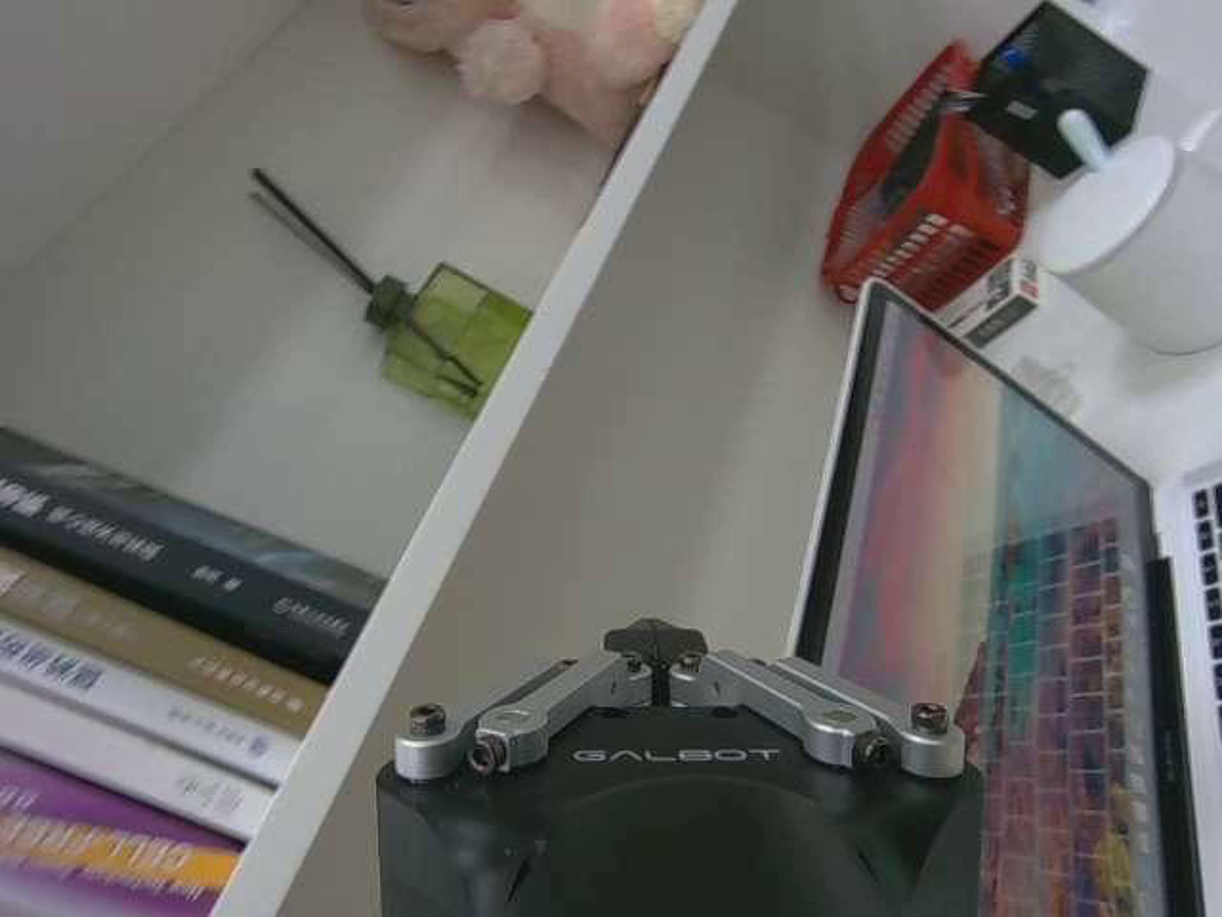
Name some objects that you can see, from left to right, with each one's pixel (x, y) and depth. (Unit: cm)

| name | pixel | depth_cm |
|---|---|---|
| book | [42, 597] | 27.8 |
| book | [44, 730] | 27.9 |
| book | [71, 847] | 27.3 |
| book | [100, 686] | 28.1 |
| book | [275, 598] | 31.5 |
| green glass bottle | [449, 341] | 56.6 |
| pink plush toy | [594, 62] | 61.9 |
| red plastic basket | [967, 213] | 65.4 |
| silver laptop | [972, 551] | 31.4 |
| small white box | [1014, 289] | 60.6 |

